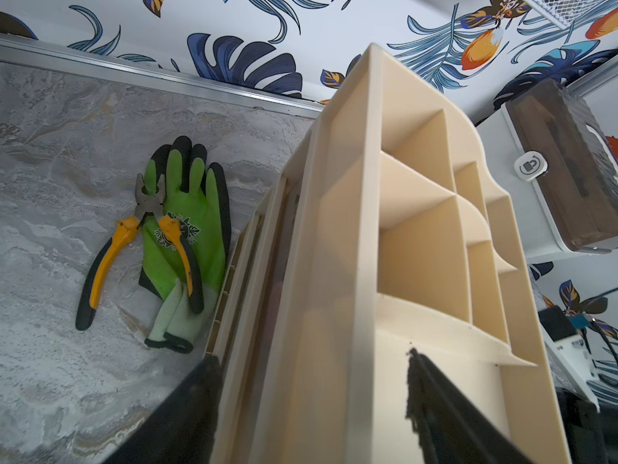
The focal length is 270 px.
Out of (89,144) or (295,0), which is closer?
(89,144)

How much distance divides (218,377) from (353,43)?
0.494m

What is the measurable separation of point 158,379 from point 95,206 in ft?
0.607

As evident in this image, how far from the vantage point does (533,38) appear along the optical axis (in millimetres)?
488

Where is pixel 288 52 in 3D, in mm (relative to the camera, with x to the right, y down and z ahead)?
(-34, -274, 434)

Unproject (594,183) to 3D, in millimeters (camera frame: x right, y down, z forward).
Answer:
(509, -81, 470)

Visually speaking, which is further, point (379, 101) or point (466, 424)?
point (379, 101)

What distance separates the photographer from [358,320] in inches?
3.14

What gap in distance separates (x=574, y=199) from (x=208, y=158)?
0.637m

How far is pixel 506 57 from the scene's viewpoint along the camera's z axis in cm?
52.0

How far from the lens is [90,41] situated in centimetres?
36.4

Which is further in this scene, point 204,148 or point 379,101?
point 204,148

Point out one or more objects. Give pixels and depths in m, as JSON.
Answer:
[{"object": "green work glove", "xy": [184, 221], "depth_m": 0.328}]

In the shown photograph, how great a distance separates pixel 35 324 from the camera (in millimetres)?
258

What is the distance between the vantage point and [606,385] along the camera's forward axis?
61.8 centimetres

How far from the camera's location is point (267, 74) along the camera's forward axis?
46.8cm

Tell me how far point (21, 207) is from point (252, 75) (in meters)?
0.349

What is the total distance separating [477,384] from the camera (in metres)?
0.164
